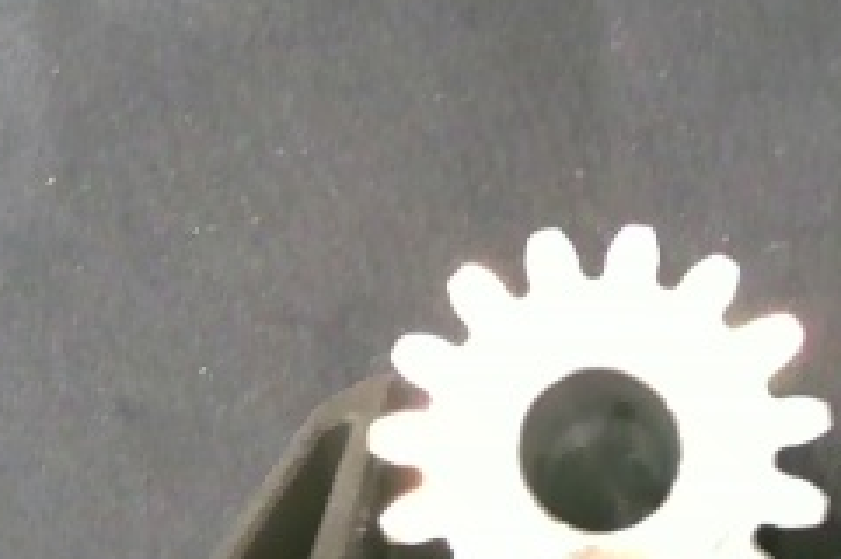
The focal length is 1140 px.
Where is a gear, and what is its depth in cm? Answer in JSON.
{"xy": [605, 427], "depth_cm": 11.5}
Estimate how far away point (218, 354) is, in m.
0.132
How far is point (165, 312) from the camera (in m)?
0.133
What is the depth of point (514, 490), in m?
0.100
